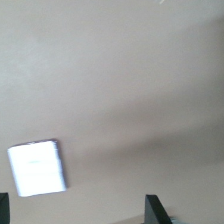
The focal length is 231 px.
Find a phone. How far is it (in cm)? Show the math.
Location: (37, 167)
Edge pixels: (32, 142), (42, 193)
Span in the image = √((42 − 32)² + (193 − 142)²) = 52 px
Physical span ≈ 8.7 cm
Distance from the camera = focal length × physical span / span in the image = 231 × 8.7 / 52 = 38.6 cm
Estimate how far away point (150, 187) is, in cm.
37.5
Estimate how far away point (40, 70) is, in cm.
35.2
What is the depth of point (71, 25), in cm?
34.2
